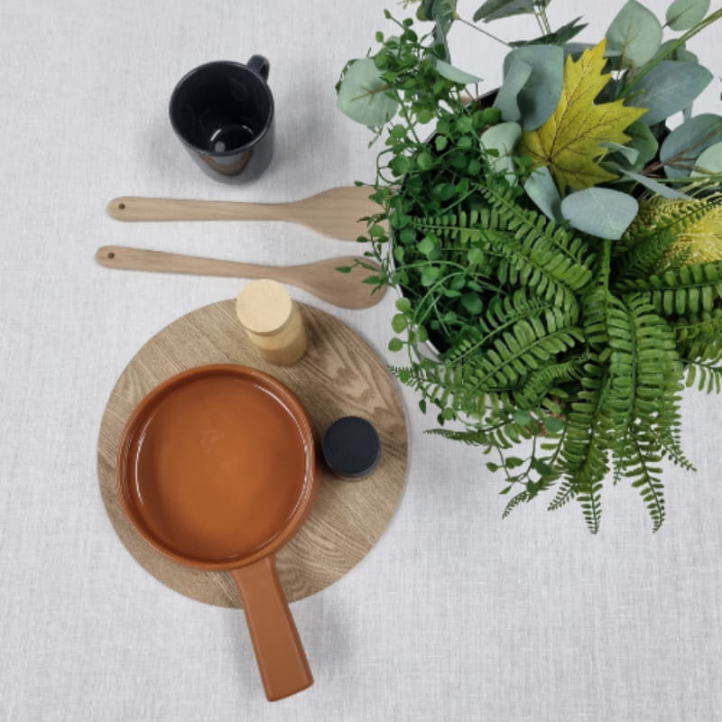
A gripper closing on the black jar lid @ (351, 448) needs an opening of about 5.7 cm.
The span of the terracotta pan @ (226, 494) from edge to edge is 17.4 cm.
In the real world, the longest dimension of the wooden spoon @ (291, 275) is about 28.7 cm.
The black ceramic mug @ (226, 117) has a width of 9.9 cm.
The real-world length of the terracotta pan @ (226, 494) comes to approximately 30.9 cm.
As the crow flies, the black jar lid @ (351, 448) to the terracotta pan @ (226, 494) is 12.3 cm.
